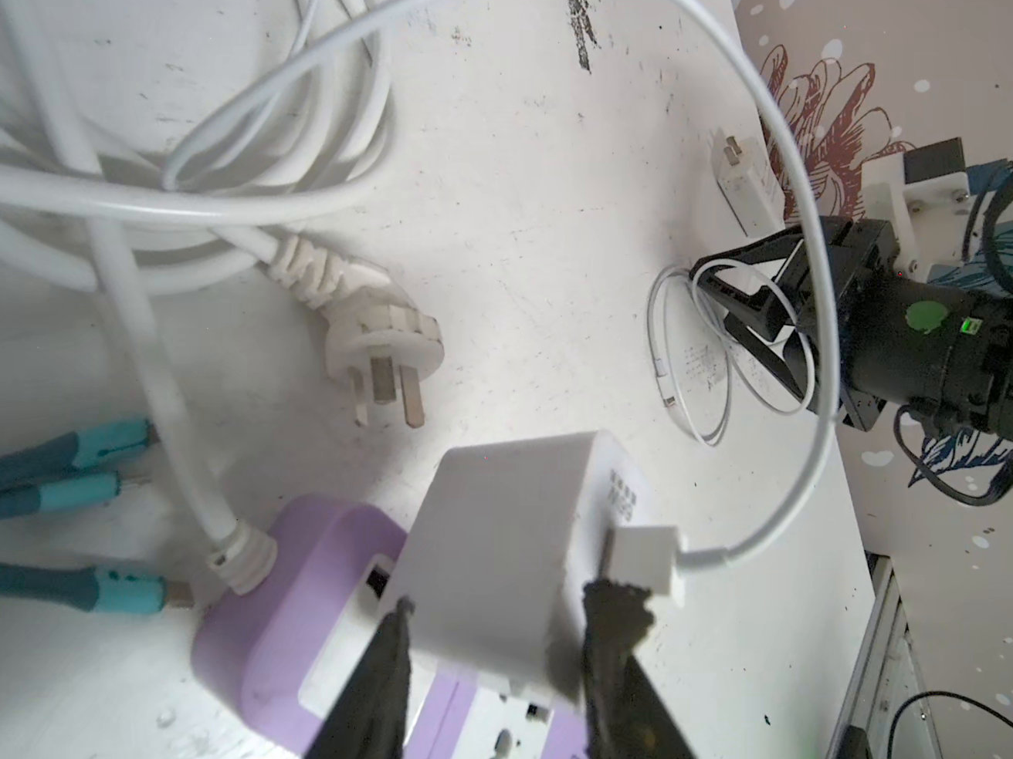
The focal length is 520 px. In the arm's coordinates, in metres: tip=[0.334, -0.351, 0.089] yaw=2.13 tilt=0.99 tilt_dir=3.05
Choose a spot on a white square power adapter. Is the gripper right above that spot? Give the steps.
White square power adapter: at (516, 540)
Spot straight below the gripper: (475, 633)
Error right in the image ~ 0.013 m
Error up in the image ~ 0.015 m
Image right, in the arm's axes = (cos(yaw), sin(yaw)) = (cos(2.13), sin(2.13)) = (-0.531, 0.848)
Image up, in the arm's axes = (-sin(yaw), cos(yaw)) = (-0.848, -0.531)
Move = error right * image right + error up * image up = 0.013 * (-0.531, 0.848) + 0.015 * (-0.848, -0.531) = (-0.020, 0.003) m
New position = tip + move = (0.334, -0.351) + (-0.020, 0.003) = (0.314, -0.348) m
Distance to move = sqrt((-0.020)**2 + 0.003**2) = 0.02022 m
Lined up (within 0.02 m)? 0.02022 >= 0.02, so no
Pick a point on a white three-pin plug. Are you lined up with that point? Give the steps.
White three-pin plug: at (387, 349)
Spot straight below the gripper: (475, 633)
Error right in the image ~ 0.007 m (measured in the arm's xy plane; from this camera angle, the point appears left of the landing spot)
Error up in the image ~ 0.060 m
Image right, in the arm's axes = (cos(yaw), sin(yaw)) = (cos(2.13), sin(2.13)) = (-0.531, 0.848)
Image up, in the arm's axes = (-sin(yaw), cos(yaw)) = (-0.848, -0.531)
Move = error right * image right + error up * image up = 0.007 * (-0.531, 0.848) + 0.060 * (-0.848, -0.531) = (-0.055, -0.026) m
New position = tip + move = (0.334, -0.351) + (-0.055, -0.026) = (0.279, -0.377) m
Distance to move = sqrt((-0.055)**2 + (-0.026)**2) = 0.061 m
Lined up (within 0.02 m)? 0.061 >= 0.02, so no
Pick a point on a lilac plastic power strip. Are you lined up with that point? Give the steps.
Lilac plastic power strip: at (267, 653)
Spot straight below the gripper: (475, 633)
Error right in the image ~ -0.021 m
Error up in the image ~ -0.007 m
Image right, in the arm's axes = (cos(yaw), sin(yaw)) = (cos(2.13), sin(2.13)) = (-0.531, 0.848)
Image up, in the arm's axes = (-sin(yaw), cos(yaw)) = (-0.848, -0.531)
Move = error right * image right + error up * image up = -0.021 * (-0.531, 0.848) + (-0.007) * (-0.848, -0.531) = (0.017, -0.014) m
New position = tip + move = (0.334, -0.351) + (0.017, -0.014) = (0.351, -0.365) m
Distance to move = sqrt(0.017**2 + (-0.014)**2) = 0.022 m
Lined up (within 0.02 m)? 0.022 >= 0.02, so no
